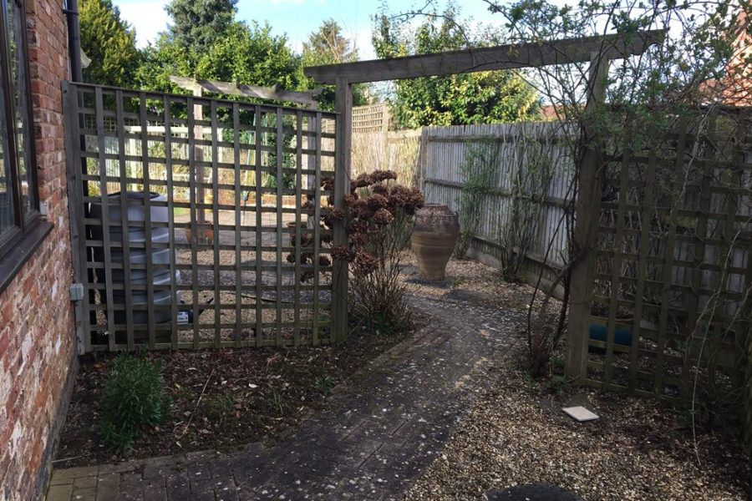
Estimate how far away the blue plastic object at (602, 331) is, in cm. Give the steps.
Endpoints: (588, 329), (632, 337)
Actual size: about 34.1 cm
Size in pixels = sqrt((632 - 588)^2 + (337 - 329)^2) = 45 px
Focal length: about 550 px
Distance from the camera = focal length * actual size / size in pixels = 550 * 34.1 / 45 = 416.8 cm
